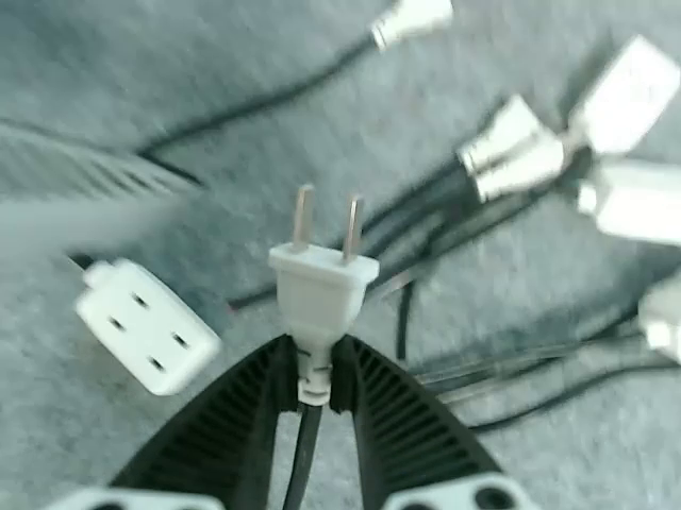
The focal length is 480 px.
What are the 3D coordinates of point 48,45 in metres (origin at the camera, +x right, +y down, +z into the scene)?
(-0.139, -0.096, 0.217)

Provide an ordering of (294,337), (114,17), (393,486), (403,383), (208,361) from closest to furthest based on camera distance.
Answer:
(393,486), (403,383), (294,337), (208,361), (114,17)

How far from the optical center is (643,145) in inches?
8.77

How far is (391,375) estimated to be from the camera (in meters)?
0.112

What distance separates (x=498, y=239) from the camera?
0.223 metres

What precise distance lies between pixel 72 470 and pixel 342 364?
13.9 centimetres

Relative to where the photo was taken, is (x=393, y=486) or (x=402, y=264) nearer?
(x=393, y=486)

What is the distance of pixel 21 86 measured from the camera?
213mm

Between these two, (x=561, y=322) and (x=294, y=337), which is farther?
(x=561, y=322)

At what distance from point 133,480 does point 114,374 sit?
13.6cm

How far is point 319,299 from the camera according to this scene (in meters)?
0.124

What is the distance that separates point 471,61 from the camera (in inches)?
9.27

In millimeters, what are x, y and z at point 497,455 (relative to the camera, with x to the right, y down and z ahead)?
(61, 86, 207)

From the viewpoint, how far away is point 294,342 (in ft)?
0.421

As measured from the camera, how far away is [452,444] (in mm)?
89

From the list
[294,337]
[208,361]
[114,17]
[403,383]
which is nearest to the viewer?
[403,383]

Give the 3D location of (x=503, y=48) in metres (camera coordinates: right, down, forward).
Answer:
(0.074, -0.102, 0.238)

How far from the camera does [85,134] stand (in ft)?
0.697

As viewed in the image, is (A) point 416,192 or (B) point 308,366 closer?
(B) point 308,366

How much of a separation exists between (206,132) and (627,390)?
0.732ft

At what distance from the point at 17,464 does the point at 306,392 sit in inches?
5.46

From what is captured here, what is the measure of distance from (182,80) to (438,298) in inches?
6.04

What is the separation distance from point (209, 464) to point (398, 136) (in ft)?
0.579
